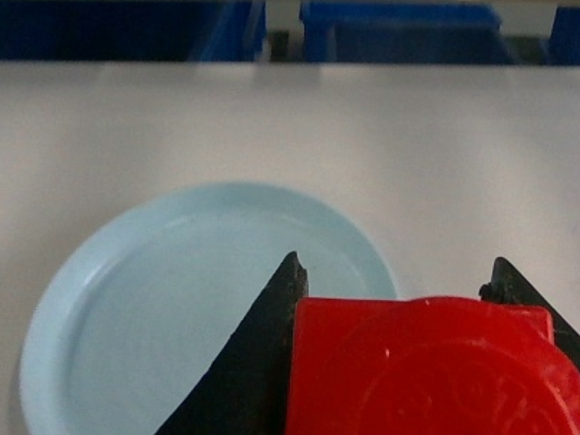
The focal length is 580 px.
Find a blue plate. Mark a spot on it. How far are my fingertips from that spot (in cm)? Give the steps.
Where the fingertips would meet: pixel (394, 273), depth: about 10.1 cm
Blue plate: pixel (147, 332), depth: about 29.8 cm
Forward = object depth - fingertip depth = 29.8 - 10.1 = 19.7 cm
Right of the fingertips: about -11.1 cm
Down from the fingertips: about 7.6 cm
Distance = sqrt(forward^2 + right^2 + down^2) = sqrt(19.7^2 + (-11.1)^2 + 7.6^2) = 23.9 cm
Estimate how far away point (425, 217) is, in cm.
37.1
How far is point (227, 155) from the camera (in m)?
0.40
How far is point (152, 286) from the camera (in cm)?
31.7
